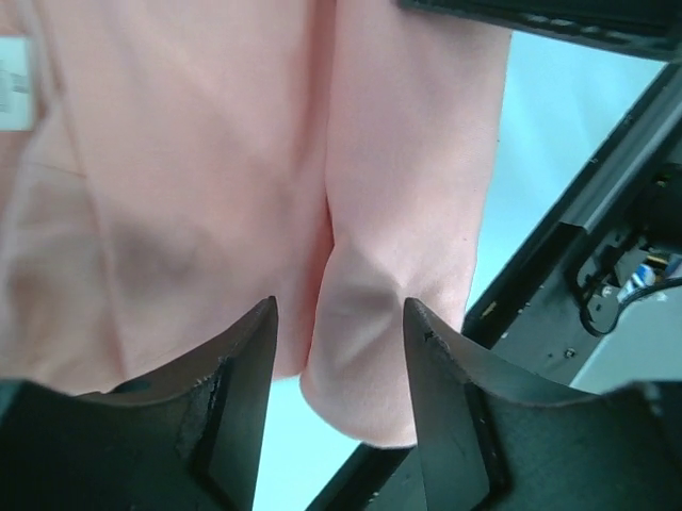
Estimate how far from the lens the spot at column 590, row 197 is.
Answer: Depth: 31 cm.
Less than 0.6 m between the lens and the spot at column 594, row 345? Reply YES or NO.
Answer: YES
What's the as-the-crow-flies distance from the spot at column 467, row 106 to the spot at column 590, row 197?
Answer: Approximately 22 cm.
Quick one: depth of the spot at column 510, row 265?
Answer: 29 cm, roughly.
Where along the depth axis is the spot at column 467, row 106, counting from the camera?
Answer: It's about 15 cm away.
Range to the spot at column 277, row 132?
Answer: The camera is 16 cm from the spot at column 277, row 132.
